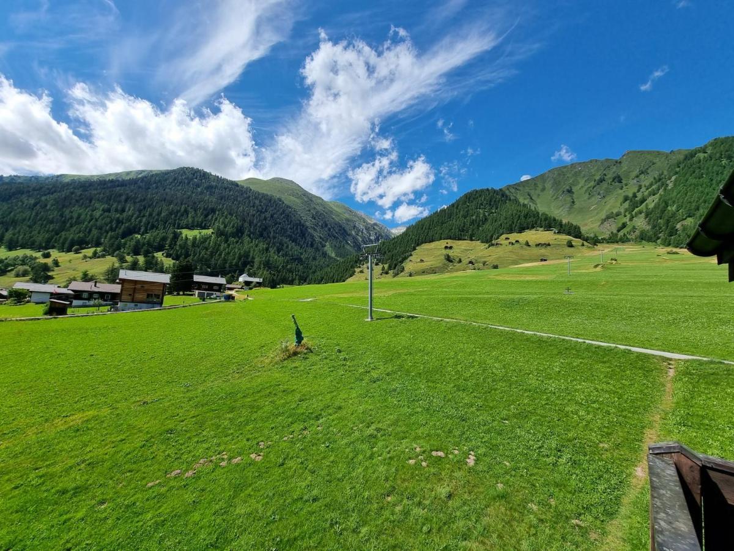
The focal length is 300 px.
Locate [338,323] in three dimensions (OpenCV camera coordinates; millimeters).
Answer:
(-3842, 6485, 40344)

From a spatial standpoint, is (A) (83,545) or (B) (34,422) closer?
(A) (83,545)

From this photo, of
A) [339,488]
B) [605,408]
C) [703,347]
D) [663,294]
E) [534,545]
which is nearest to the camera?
[534,545]

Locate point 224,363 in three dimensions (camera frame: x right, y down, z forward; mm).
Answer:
(-12297, 7557, 25719)

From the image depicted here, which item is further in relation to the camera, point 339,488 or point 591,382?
point 591,382

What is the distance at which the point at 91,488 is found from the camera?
11000mm

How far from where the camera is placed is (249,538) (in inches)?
339

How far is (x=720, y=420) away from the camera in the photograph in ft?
42.2

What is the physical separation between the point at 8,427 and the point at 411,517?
71.1ft

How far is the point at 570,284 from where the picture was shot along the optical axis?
189ft

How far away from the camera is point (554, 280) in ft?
215

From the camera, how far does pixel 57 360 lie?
28266mm

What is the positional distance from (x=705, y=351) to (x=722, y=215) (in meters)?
25.1

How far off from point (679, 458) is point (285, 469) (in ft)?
38.1

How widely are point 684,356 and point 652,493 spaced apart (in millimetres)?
26006

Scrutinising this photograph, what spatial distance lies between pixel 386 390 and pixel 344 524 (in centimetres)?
939

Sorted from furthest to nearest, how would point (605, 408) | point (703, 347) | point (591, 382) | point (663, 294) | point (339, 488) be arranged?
1. point (663, 294)
2. point (703, 347)
3. point (591, 382)
4. point (605, 408)
5. point (339, 488)

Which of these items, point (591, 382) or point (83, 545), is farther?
point (591, 382)

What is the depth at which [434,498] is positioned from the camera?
381 inches

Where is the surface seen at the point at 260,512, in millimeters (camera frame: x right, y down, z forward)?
(-3370, 7526, 9484)

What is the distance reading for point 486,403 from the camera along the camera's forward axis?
627 inches

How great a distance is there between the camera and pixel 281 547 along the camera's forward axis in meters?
8.37

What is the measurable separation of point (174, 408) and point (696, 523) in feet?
68.3
